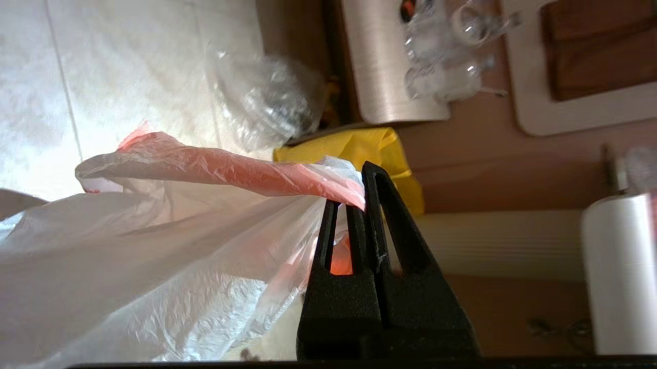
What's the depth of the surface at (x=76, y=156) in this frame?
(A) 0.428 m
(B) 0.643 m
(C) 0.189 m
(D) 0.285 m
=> (B) 0.643 m
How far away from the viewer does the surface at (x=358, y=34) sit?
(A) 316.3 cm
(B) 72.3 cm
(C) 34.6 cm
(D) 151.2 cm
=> (B) 72.3 cm
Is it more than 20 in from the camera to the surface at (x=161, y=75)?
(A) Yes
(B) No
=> (A) Yes
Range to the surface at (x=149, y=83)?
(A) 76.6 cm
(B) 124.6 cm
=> (A) 76.6 cm
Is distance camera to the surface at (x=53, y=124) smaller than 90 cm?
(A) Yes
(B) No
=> (A) Yes
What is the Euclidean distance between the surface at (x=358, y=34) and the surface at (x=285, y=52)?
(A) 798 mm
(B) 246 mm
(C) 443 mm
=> (C) 443 mm
